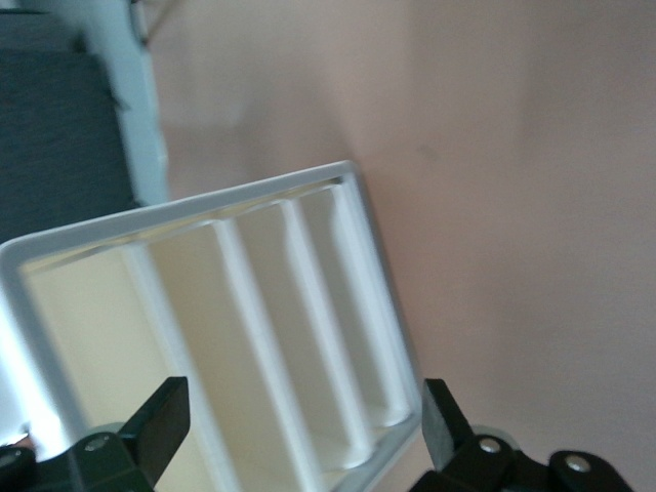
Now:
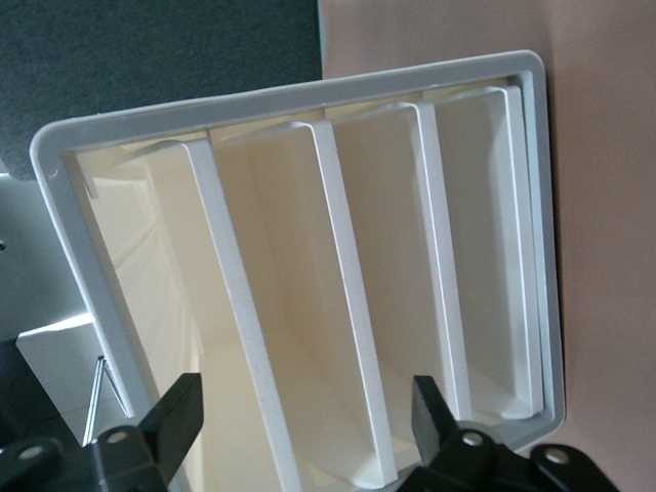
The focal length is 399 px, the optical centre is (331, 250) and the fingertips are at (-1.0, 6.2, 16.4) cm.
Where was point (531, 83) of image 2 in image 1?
[353, 181]
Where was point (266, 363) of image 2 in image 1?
[212, 419]
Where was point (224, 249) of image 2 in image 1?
[167, 326]
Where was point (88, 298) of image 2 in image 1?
[44, 383]
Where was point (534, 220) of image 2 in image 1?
[373, 271]
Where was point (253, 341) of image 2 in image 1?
[198, 401]
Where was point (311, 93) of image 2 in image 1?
[215, 199]
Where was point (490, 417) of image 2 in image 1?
[379, 430]
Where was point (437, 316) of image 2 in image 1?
[327, 353]
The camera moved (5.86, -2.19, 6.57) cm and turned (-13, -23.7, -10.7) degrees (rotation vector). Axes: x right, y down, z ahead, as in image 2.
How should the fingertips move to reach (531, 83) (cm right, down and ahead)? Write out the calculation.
In image 1: (353, 181)
Lens distortion: small, but the point shifts too little to triangulate reliably
Depth by eye ≈ 25.1 cm
Right of the camera ≈ 12.8 cm
Down from the camera ≈ -10.6 cm
From the fingertips = (right, down, depth) − fingertips = (12.8, -10.6, 25.1) − (-1.0, 6.2, 16.4) = (13.8, -16.8, 8.7) cm
Between the fingers? no
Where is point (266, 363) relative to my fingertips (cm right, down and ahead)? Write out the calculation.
In image 1: (212, 419)
Lens distortion: small
With the camera's turn undone = (212, 419) rotated by (13, 23.7, 10.7) degrees = (364, 307)
Disparity in x = 364 − 266 = 98 px
Pixels from centre = 364 − 331 = 33 px
Depth = (focal length × move right − pixels from centre × move ahead) ÷ disparity = (399 × 5.86 − 33 × 6.57) ÷ 98 = (2338.14 − 216.81) ÷ 98 = 2121.33 ÷ 98 = 21.6 cm
Right of the camera = (x − centre x) × depth ÷ focal length = (266 − 331) × 21.6 ÷ 399 = -3.5 cm
Down from the camera = (y − centre y) × depth ÷ focal length = (363 − 250) × 21.6 ÷ 399 = 6.1 cm
From the fingertips = (right, down, depth) − fingertips = (-3.5, 6.1, 21.6) − (-1.0, 6.2, 16.4) = (-2.5, -0.1, 5.2) cm
Between the fingers? no
